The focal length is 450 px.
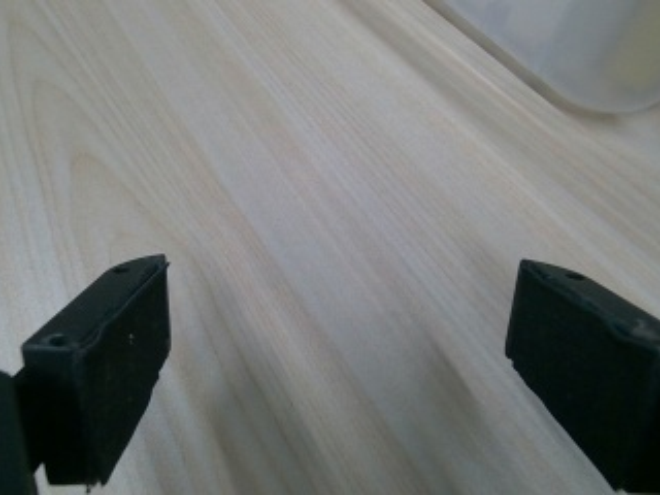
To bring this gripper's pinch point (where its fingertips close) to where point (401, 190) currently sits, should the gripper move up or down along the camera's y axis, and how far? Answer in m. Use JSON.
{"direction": "up", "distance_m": 0.025}

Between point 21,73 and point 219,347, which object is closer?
point 219,347

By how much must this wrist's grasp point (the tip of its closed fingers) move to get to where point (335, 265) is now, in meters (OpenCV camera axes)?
(0.002, -0.001, 0.021)

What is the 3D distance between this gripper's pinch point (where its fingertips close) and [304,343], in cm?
2.3

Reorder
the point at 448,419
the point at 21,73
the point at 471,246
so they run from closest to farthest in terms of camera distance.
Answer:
the point at 448,419, the point at 471,246, the point at 21,73

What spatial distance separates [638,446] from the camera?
6.9cm

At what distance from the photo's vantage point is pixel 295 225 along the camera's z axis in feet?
0.455

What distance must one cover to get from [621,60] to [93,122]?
0.574 ft

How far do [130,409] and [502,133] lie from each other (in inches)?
5.69

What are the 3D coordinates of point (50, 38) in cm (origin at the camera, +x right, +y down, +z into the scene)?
(-11.4, -8.6, 17.3)

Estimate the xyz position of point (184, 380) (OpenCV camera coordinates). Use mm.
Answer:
(-38, 35, 115)

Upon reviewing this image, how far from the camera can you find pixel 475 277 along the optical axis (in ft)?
0.441

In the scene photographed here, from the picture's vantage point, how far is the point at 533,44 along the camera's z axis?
161 millimetres

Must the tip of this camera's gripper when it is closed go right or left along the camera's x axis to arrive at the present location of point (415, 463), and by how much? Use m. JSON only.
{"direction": "right", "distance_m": 0.021}

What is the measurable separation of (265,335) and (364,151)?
0.071 metres

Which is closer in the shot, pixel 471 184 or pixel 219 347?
pixel 219 347

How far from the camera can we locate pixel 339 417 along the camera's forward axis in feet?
0.374

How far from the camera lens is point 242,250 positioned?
0.134 m

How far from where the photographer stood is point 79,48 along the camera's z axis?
6.72 inches

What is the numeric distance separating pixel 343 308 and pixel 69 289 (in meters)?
0.080

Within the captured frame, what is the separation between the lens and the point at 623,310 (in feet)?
0.250

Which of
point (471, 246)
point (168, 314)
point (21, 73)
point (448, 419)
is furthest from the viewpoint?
point (21, 73)

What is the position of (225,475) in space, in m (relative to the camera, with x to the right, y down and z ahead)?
(-0.025, 0.055, 0.106)

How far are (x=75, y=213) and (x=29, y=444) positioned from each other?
0.095m

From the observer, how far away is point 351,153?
0.501ft

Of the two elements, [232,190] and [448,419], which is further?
[232,190]

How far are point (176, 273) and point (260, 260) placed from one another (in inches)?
0.99
